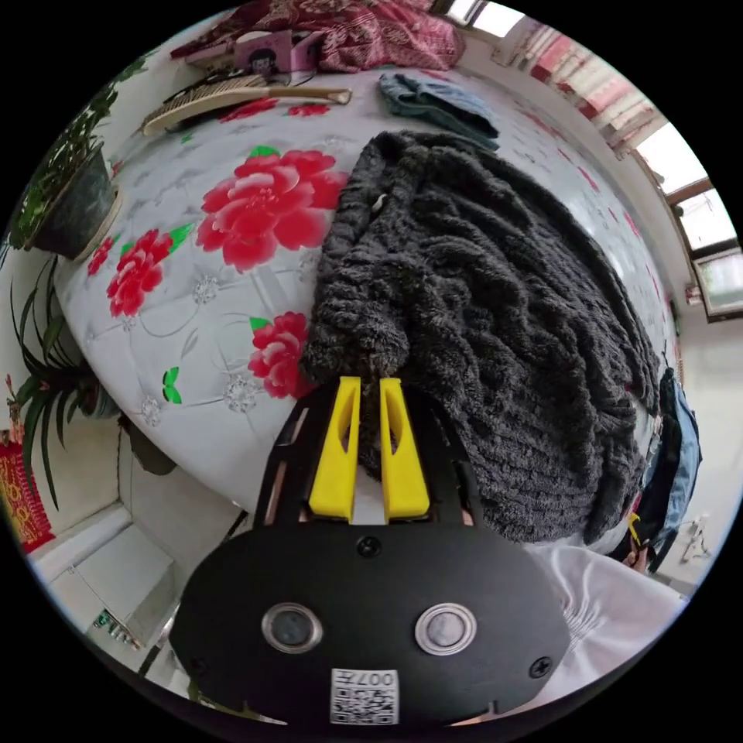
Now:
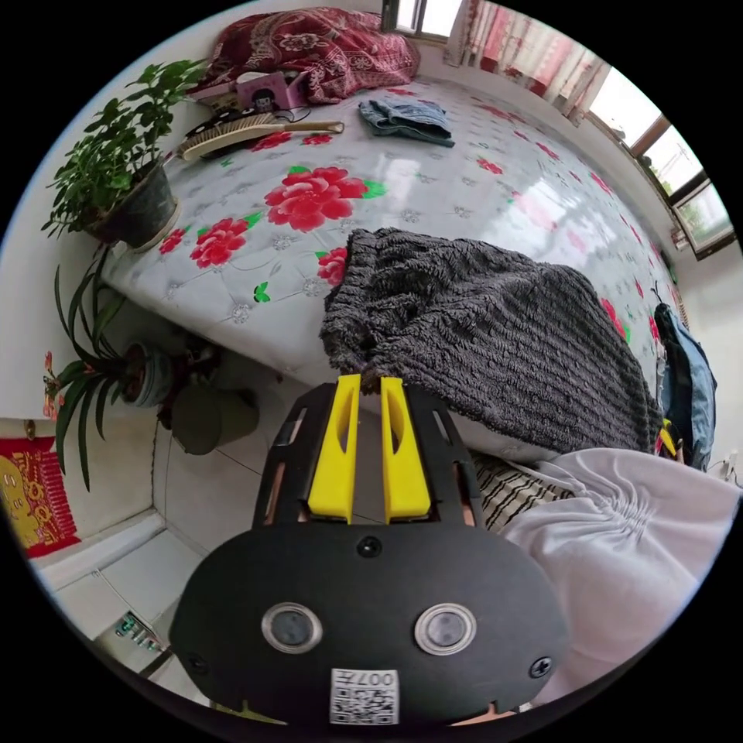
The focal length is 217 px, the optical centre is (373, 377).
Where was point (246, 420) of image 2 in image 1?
hidden
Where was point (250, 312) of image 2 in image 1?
[161, 413]
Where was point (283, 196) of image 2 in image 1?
[228, 196]
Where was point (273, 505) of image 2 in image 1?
on the gripper
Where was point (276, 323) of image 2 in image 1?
[194, 442]
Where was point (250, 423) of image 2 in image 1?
hidden
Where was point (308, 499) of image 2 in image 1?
on the gripper
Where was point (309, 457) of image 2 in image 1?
on the gripper
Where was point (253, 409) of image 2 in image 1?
hidden
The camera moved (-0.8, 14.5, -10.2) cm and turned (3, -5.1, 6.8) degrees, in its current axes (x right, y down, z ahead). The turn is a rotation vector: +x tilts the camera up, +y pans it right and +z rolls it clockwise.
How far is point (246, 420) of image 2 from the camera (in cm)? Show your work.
Match in image 1: hidden, so can't triangulate
Depth: about 78.1 cm
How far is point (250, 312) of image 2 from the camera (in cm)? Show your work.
Match in image 1: (161, 413)
Lens distortion: too large to triangulate
Depth: about 24.9 cm
